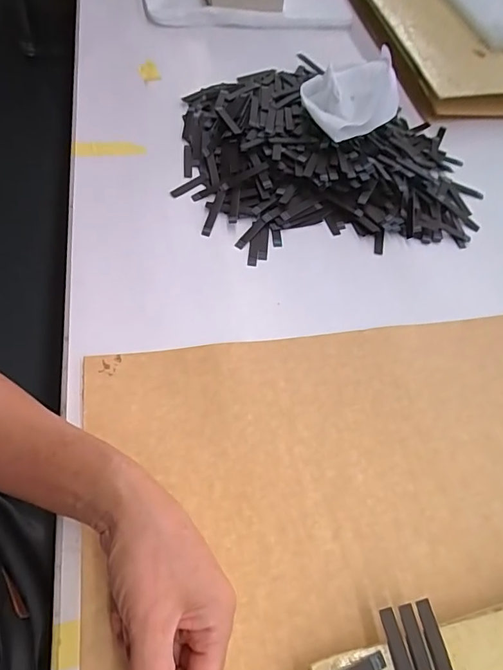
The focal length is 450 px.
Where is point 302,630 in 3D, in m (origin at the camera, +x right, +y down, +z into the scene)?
(0.034, 0.196, 0.297)

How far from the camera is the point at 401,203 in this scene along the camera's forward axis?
49.3 centimetres

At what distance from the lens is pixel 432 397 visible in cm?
39.4

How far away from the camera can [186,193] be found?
49.5 centimetres

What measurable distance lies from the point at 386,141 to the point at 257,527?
0.46 meters

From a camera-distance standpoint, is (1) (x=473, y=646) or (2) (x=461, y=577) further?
(2) (x=461, y=577)

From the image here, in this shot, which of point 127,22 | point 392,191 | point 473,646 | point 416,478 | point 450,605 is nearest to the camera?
point 473,646

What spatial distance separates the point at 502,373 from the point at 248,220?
0.29 metres

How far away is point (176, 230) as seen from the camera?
47.7 centimetres

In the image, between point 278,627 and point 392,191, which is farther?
point 392,191

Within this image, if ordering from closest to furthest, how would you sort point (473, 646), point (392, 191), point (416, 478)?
point (473, 646) < point (416, 478) < point (392, 191)

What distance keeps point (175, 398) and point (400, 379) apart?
200 millimetres

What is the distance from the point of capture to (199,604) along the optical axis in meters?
0.24

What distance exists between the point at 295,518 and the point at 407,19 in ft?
2.38

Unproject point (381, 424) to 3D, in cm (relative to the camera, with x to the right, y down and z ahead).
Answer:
(11.0, 7.6, 37.9)

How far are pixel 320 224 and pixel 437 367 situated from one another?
0.20 m

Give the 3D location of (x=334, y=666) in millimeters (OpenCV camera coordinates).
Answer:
(51, 201, 271)

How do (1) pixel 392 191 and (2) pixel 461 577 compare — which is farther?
(1) pixel 392 191

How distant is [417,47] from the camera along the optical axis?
0.63 meters

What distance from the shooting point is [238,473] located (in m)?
0.35

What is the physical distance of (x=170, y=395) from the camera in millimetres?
373

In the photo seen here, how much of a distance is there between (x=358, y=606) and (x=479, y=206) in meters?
0.45

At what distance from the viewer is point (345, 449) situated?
0.37 metres
